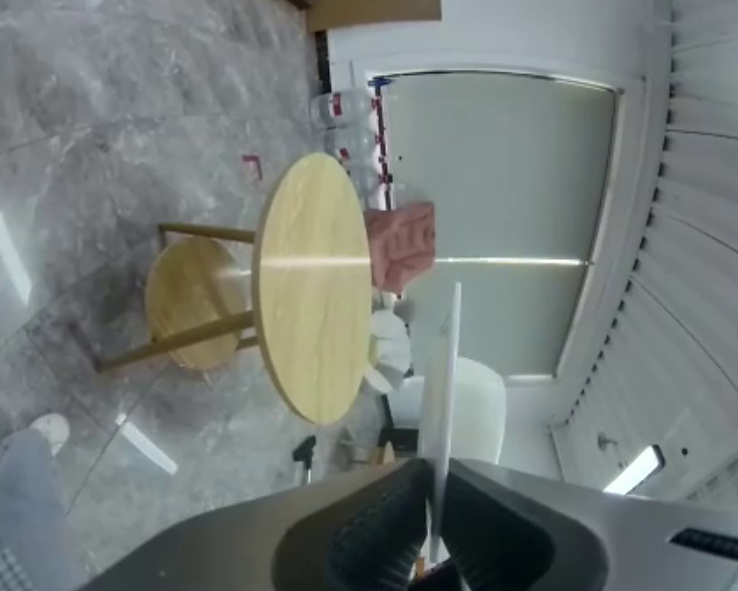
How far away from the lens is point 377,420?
3269 millimetres

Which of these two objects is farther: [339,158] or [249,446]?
[339,158]

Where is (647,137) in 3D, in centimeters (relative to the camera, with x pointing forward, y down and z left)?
(126.4, -142.2, -211.5)

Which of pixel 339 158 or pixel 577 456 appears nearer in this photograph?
pixel 339 158

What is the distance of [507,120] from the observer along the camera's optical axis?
1835mm

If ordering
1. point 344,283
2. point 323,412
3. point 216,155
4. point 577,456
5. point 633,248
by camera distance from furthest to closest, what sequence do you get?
point 577,456 > point 633,248 > point 216,155 > point 344,283 > point 323,412

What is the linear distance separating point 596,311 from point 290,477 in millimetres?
3074

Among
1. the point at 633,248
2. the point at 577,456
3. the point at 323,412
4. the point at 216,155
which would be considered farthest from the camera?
the point at 577,456

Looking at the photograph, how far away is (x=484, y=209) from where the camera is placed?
2.228m

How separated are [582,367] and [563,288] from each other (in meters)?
1.042

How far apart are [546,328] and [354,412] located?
92.73 inches

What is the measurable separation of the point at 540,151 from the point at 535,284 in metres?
1.320

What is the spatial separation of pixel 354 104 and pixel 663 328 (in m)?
3.012

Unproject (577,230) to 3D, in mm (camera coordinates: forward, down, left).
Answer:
(2042, -706, -1962)

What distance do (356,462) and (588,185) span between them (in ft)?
11.302

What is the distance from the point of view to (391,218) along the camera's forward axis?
6.461 feet

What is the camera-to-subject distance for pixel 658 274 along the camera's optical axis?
1.416 meters

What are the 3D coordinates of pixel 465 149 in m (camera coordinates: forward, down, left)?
(2.042, -1.270, -0.760)

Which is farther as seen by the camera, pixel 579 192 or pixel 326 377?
pixel 579 192

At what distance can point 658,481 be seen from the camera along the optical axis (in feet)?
3.160

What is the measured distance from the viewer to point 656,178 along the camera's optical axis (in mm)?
1358

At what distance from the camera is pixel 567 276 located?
7.429ft

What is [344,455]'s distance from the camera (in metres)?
2.153
